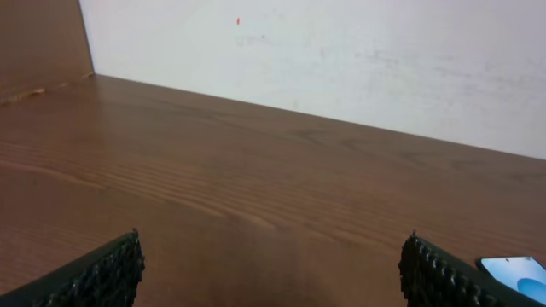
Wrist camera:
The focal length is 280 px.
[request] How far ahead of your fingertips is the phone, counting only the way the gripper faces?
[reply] About 5.6 inches
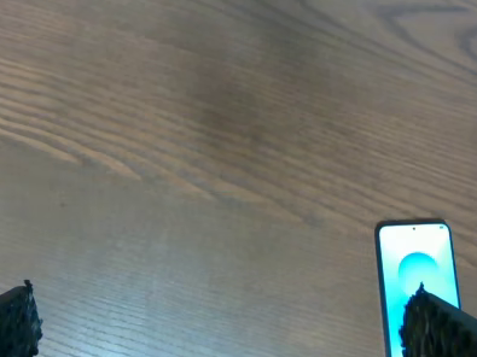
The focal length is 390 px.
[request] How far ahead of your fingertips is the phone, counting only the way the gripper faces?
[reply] About 9.6 inches
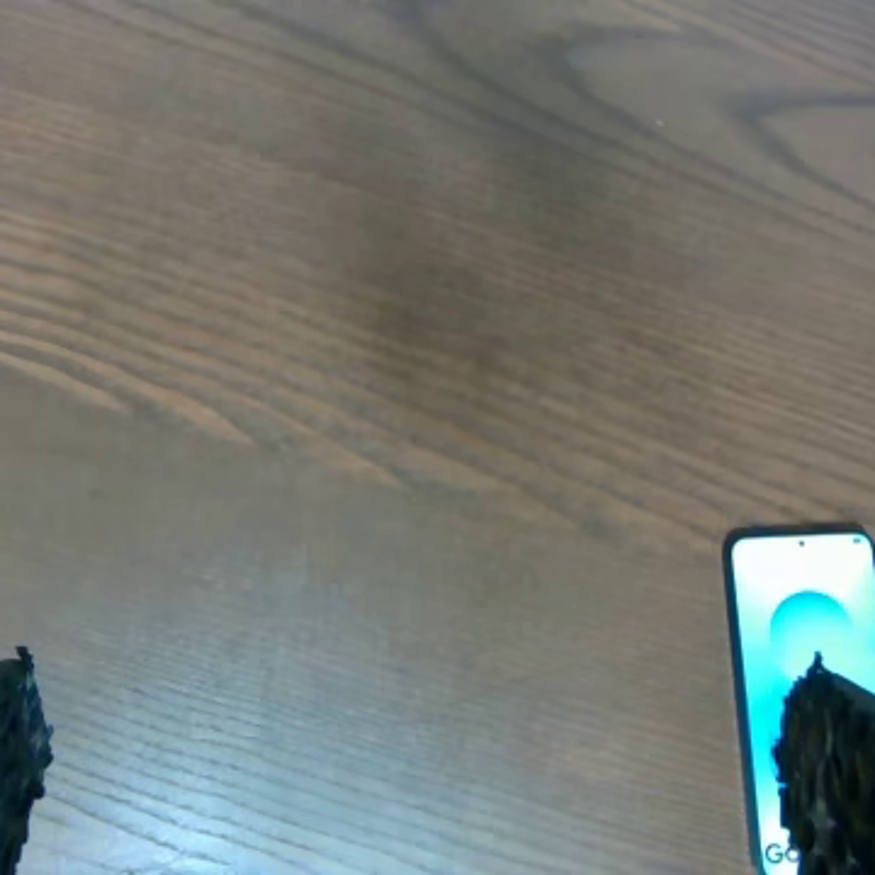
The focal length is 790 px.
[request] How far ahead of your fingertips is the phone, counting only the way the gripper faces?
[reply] About 9.6 inches
